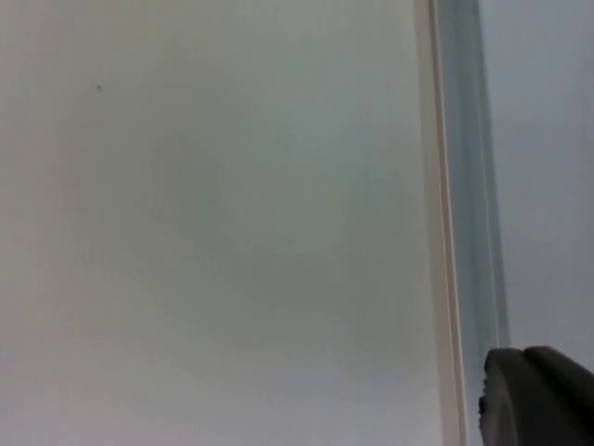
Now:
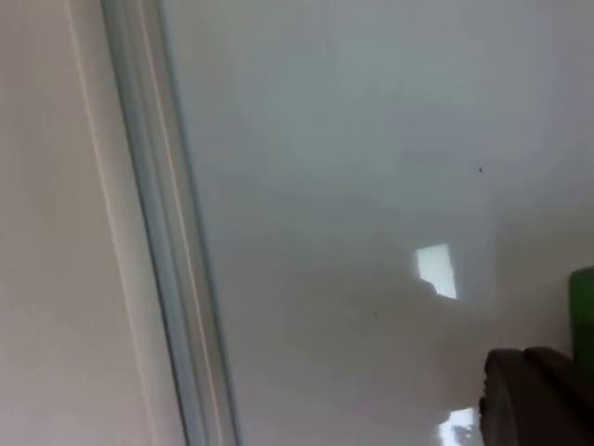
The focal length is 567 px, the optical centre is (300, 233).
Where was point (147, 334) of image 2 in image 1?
[449, 290]
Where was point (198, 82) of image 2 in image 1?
[494, 152]
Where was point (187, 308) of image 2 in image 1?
[474, 279]
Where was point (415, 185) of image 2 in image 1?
out of view
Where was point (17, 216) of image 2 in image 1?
[386, 212]
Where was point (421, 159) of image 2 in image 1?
out of view
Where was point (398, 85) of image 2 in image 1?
out of view
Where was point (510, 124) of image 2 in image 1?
out of view
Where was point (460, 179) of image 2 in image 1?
out of view
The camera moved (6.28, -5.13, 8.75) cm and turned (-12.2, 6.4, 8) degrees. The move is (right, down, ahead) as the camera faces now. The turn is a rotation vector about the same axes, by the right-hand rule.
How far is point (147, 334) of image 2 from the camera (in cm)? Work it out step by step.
In image 1: (449, 290)
Lens distortion: small
Without the rotation = (449, 290) rotated by (12.2, -6.4, -8) degrees = (381, 153)
Disparity in x = 381 − 147 = 234 px
Pixels from centre = 381 − 300 = 81 px
Depth = (focal length × move right − pixels from centre × move ahead) ÷ disparity = (567 × 6.28 − 81 × 8.75) ÷ 234 = (3560.76 − 708.75) ÷ 234 = 2852.01 ÷ 234 = 12.2 cm
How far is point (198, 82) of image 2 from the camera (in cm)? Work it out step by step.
In image 1: (494, 152)
Lens distortion: small
Without the rotation = (494, 152) rotated by (12.2, -6.4, -8) degrees = (413, 5)
Disparity in x = 413 − 198 = 215 px
Pixels from centre = 413 − 300 = 113 px
Depth = (focal length × move right − pixels from centre × move ahead) ÷ disparity = (567 × 6.28 − 113 × 8.75) ÷ 215 = (3560.76 − 988.75) ÷ 215 = 2572.01 ÷ 215 = 12.0 cm
